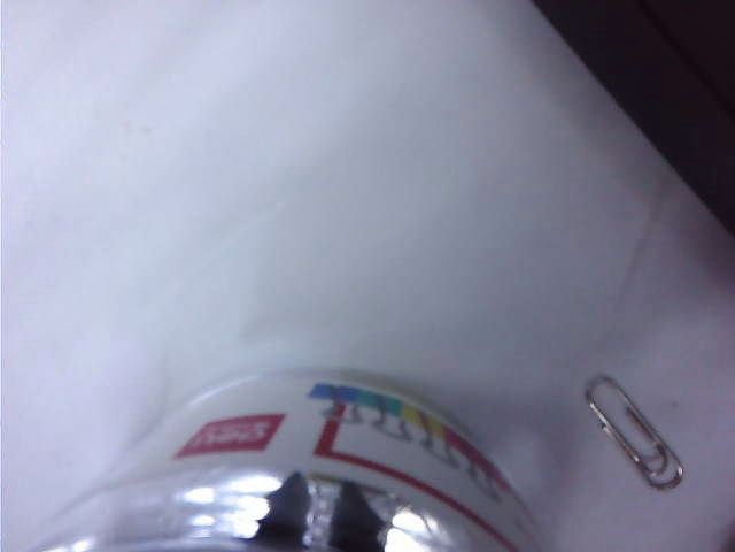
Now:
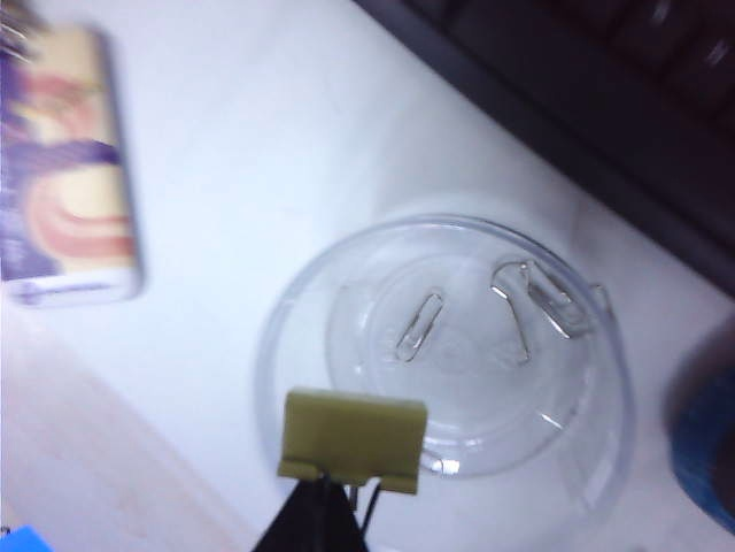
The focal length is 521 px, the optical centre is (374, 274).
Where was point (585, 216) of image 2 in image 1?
[667, 230]
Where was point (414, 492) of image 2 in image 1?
moved
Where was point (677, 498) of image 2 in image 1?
out of view
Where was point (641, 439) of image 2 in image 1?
out of view
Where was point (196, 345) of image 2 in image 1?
out of view
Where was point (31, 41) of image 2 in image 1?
out of view
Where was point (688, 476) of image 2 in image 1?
out of view
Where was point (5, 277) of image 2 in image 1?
out of view
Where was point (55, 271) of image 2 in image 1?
out of view
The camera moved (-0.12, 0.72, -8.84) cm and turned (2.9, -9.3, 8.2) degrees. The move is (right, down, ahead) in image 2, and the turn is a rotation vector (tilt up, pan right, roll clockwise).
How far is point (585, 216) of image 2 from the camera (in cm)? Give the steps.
In image 1: (667, 230)
Lens distortion: small
Corrected for the turn = (667, 230) rotated by (-2.9, 9.3, -8.2) degrees = (779, 201)
Disparity in x = 779 - 585 = 194 px
Pixels from centre = 779 - 374 = 405 px
Depth = (focal length * move right - pixels from centre * move ahead) / disparity = (521 * (-0.12) - 405 * (-8.84)) / 194 = (-62.52 - (-3580.2)) / 194 = 3517.68 / 194 = 18.1 cm
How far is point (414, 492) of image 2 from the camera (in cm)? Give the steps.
In image 1: it moved, so can't triangulate
Estimated depth ~ 9.3 cm
